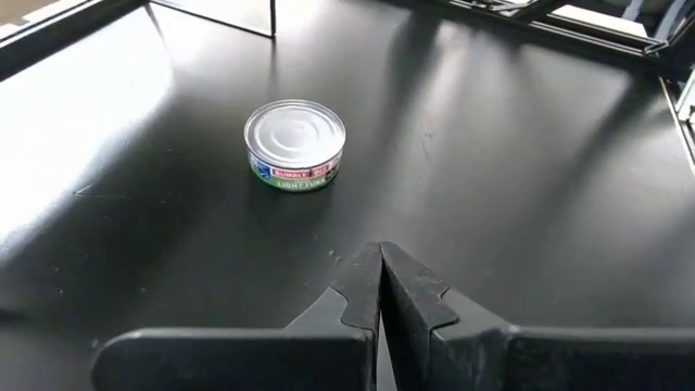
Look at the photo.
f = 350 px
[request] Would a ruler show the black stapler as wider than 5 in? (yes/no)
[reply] I can't tell, because I don't see any black stapler.
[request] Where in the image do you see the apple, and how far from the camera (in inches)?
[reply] I don't see the apple anywhere in the frame.
